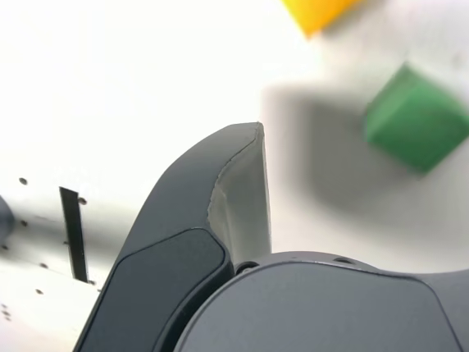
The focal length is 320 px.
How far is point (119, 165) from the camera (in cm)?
27.8
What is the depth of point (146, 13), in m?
0.206
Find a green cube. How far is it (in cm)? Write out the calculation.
Position in the image: (416, 121)
Edges: (379, 93), (450, 151)
Size in pixels = sqrt((450 - 379)**2 + (151 - 93)**2) = 92 px
Actual size ~ 5.2 cm
Depth = focal length * actual size / size in pixels = 320 * 5.2 / 92 = 18.1 cm
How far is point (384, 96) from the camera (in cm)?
18.9
